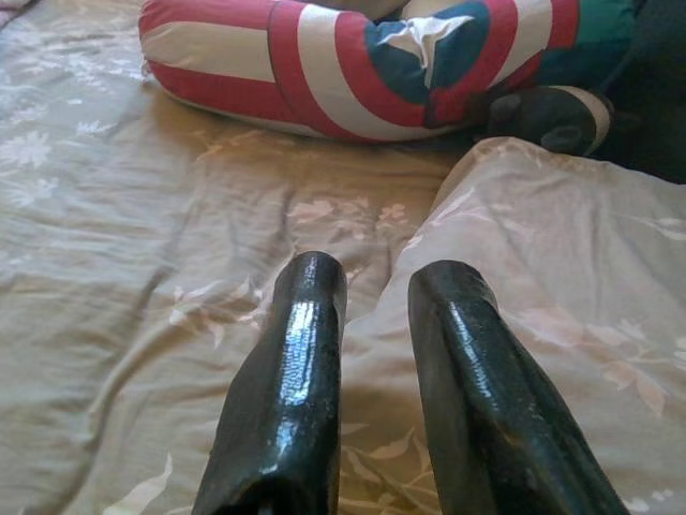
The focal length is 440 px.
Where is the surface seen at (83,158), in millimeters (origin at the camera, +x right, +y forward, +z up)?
(-378, 618, 143)

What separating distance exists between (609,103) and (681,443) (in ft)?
2.064

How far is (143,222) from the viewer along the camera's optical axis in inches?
21.31

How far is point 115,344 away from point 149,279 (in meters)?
0.088

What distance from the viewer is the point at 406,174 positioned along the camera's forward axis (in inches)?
28.82

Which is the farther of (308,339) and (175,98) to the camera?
(175,98)

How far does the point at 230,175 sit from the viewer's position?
65.7 centimetres

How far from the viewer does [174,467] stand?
13.40 inches

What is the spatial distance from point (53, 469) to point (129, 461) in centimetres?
5.1

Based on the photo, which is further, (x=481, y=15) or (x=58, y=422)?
(x=481, y=15)

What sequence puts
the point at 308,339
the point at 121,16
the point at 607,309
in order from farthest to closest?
the point at 121,16
the point at 607,309
the point at 308,339

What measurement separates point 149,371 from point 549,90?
69.5cm

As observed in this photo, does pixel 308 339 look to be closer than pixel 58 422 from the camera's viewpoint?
Yes

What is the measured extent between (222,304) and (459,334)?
0.424 metres

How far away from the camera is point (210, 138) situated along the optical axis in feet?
2.376

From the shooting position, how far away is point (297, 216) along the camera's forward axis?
61.9 cm

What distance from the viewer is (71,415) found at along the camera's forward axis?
350 millimetres

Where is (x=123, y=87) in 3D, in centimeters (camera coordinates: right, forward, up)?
(-41.2, 79.7, 31.6)

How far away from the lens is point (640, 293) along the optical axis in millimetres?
426

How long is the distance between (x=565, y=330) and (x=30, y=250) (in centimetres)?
55.2

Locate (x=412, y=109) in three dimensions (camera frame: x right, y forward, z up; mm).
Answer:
(109, 696, 238)

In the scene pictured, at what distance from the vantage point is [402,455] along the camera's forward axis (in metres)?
0.319

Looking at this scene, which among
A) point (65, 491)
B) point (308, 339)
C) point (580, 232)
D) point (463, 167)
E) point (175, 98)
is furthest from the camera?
point (175, 98)
